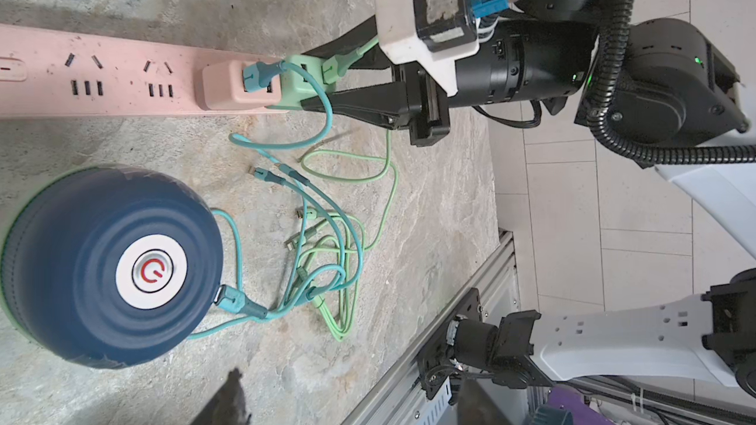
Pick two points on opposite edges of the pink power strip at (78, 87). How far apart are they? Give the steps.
True span ≈ 4.4 cm
Endpoints: (75, 116), (85, 34)
Apparent span = sqrt((85 - 75)^2 + (116 - 34)^2) = 83 px
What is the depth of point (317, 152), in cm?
39.9
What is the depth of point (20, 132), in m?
0.221
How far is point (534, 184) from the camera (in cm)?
79.2
